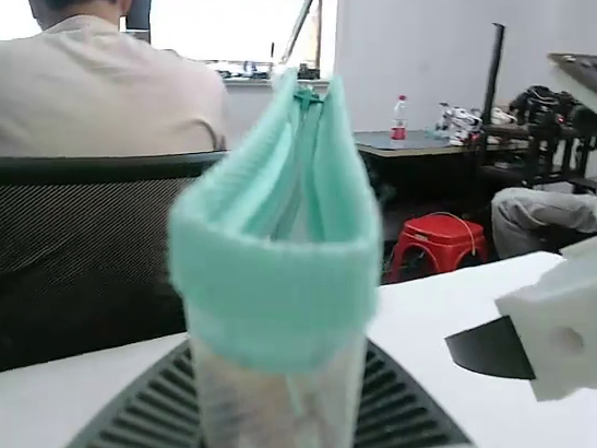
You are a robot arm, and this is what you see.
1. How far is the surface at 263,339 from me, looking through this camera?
8.0 cm.
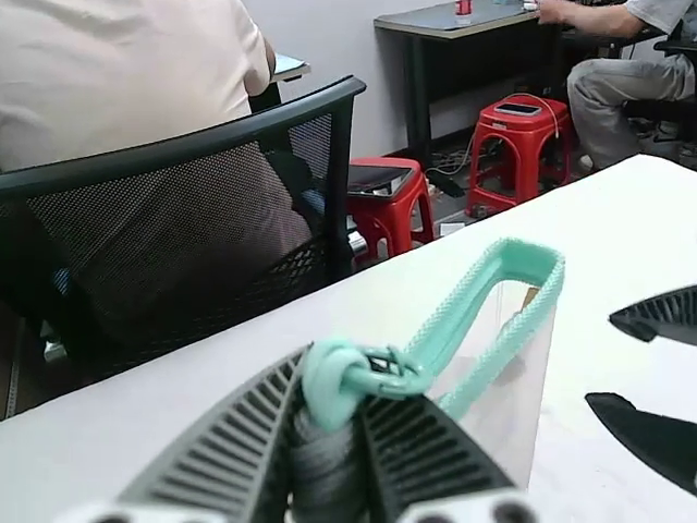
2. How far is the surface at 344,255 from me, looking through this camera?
74.5 cm.
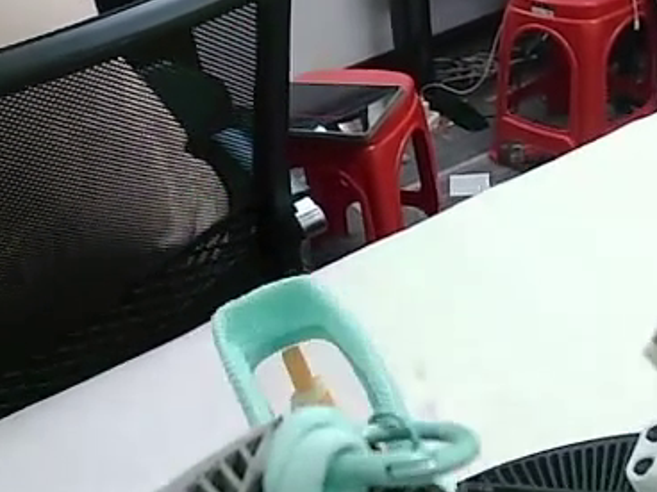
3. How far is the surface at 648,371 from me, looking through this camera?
43.4 cm.
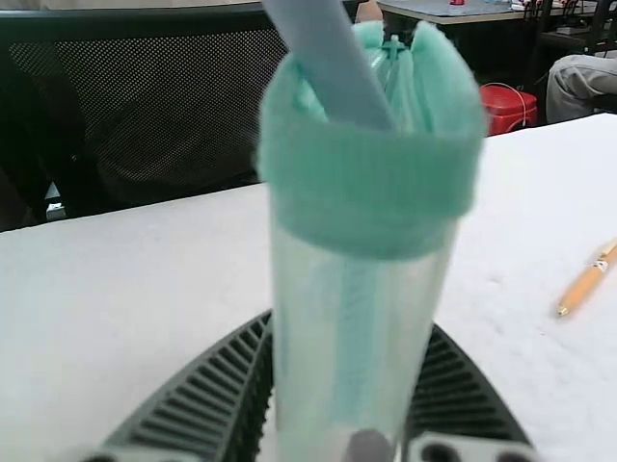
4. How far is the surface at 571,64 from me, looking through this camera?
145.1 cm.
